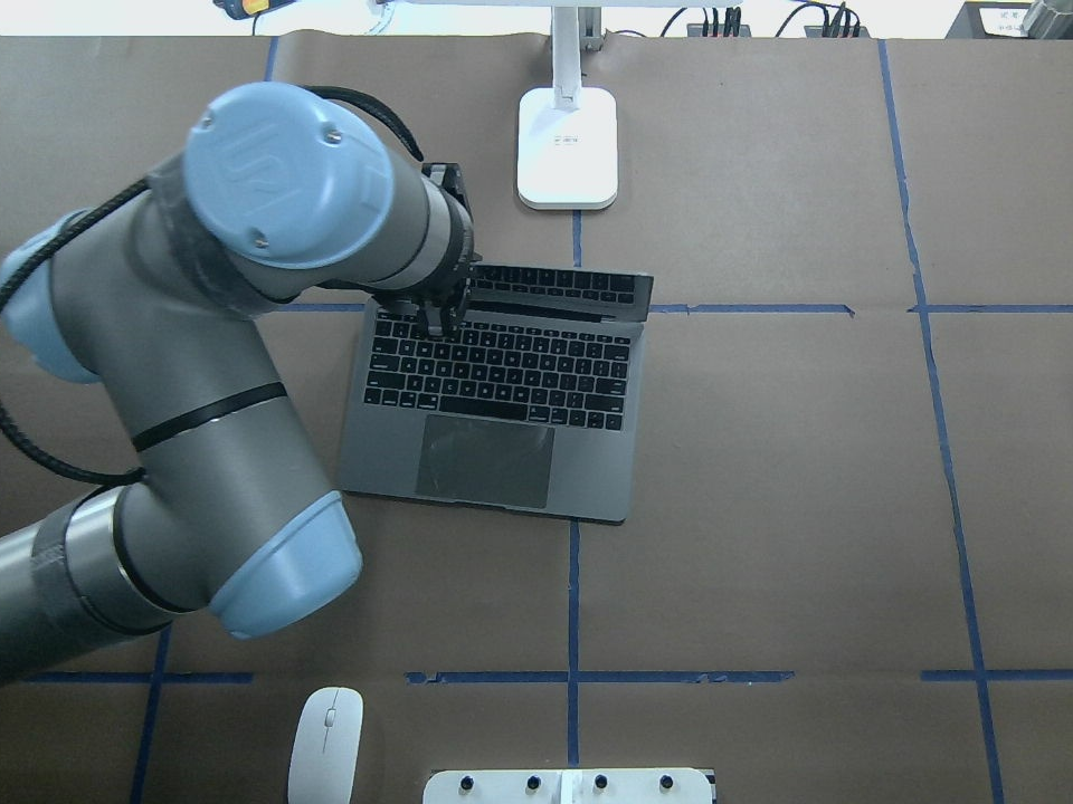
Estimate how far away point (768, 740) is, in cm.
73.7
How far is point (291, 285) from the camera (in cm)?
37.6
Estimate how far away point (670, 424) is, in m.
0.85
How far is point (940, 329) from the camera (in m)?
0.89
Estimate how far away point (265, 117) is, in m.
0.32
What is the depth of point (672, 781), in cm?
71.1
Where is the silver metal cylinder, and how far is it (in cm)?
(1045, 19), 107.6 cm
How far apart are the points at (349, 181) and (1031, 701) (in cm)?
77.7
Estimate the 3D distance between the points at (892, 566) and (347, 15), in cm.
109.2
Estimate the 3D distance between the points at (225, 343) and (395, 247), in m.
0.09
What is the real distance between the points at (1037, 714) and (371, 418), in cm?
72.2
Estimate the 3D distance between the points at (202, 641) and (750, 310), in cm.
67.0
